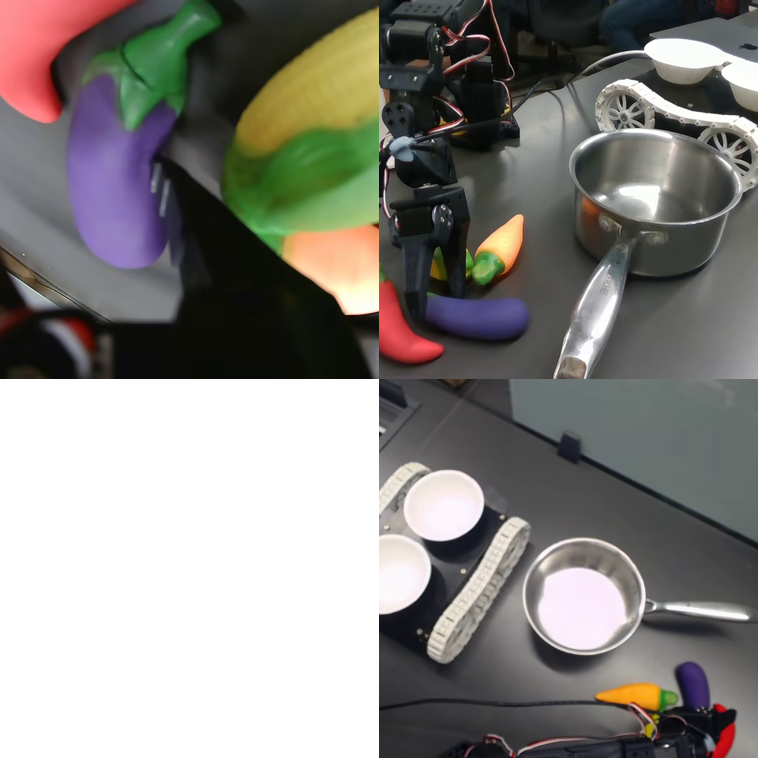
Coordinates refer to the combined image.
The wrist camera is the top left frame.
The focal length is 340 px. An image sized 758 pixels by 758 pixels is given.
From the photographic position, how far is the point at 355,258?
121mm

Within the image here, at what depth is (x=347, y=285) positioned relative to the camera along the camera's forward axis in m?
0.122

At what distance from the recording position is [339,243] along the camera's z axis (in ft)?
0.395

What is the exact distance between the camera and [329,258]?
12.0 centimetres

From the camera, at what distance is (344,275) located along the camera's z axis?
0.121m
